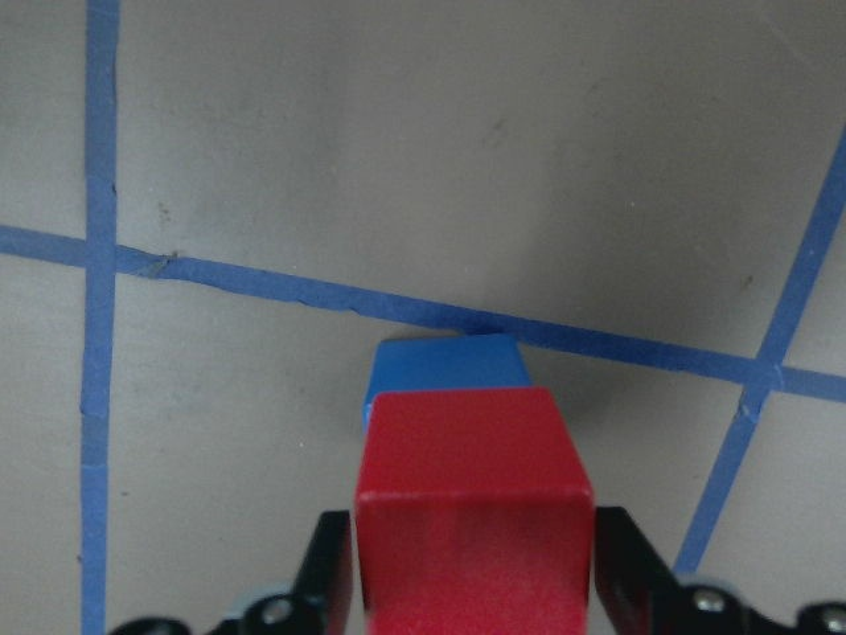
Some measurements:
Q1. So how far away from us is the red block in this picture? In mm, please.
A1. 124

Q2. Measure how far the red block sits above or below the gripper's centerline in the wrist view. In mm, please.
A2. 25 up

